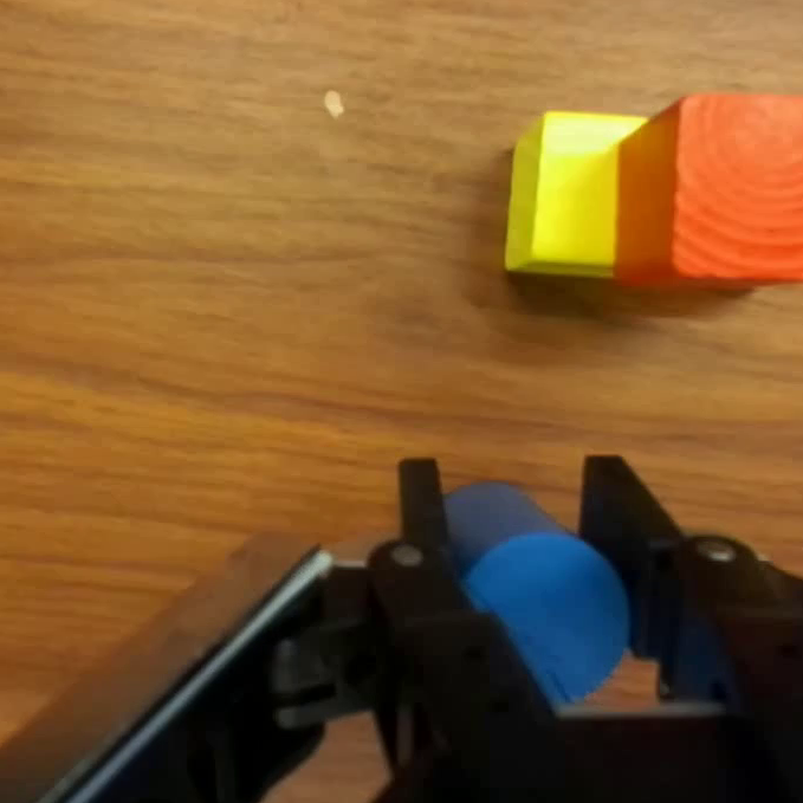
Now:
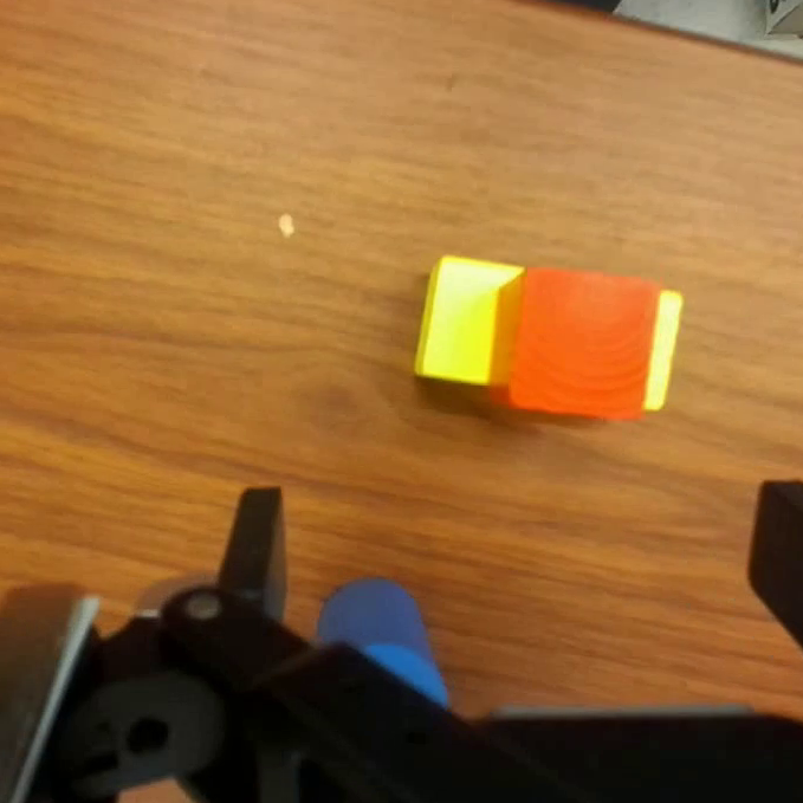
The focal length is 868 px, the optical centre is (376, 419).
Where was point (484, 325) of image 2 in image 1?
[604, 192]
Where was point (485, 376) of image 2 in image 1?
[610, 255]
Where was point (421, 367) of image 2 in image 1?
[526, 254]
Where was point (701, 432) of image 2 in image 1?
out of view
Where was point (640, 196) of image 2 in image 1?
[761, 30]
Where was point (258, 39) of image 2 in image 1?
out of view
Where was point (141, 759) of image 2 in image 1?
on the gripper
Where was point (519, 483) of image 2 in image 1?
[639, 392]
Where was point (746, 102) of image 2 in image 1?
out of view
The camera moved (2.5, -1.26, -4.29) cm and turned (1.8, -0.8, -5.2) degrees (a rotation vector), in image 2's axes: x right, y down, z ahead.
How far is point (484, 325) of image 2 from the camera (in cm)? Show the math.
Same point in image 1: (604, 192)
Lens distortion: small
Corrected for the turn = (604, 192) rotated by (-1.8, 0.8, 5.2) degrees = (634, 242)
Shift in x = 634 - 484 = 150 px
Pixels from centre = 634 - 376 = 258 px
Depth = (focal length * move right - pixels from centre * move ahead) / shift = (868 * 2.5 - 258 * (-4.29)) / 150 = (2170 - (-1106.82)) / 150 = 3276.82 / 150 = 21.8 cm
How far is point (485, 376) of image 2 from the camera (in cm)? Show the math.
Same point in image 1: (610, 255)
Lens distortion: small
Corrected for the turn = (610, 255) rotated by (-1.8, 0.8, 5.2) degrees = (634, 305)
Shift in x = 634 - 485 = 149 px
Pixels from centre = 634 - 376 = 258 px
Depth = (focal length * move right - pixels from centre * move ahead) / shift = (868 * 2.5 - 258 * (-4.29)) / 149 = (2170 - (-1106.82)) / 149 = 3276.82 / 149 = 22.0 cm
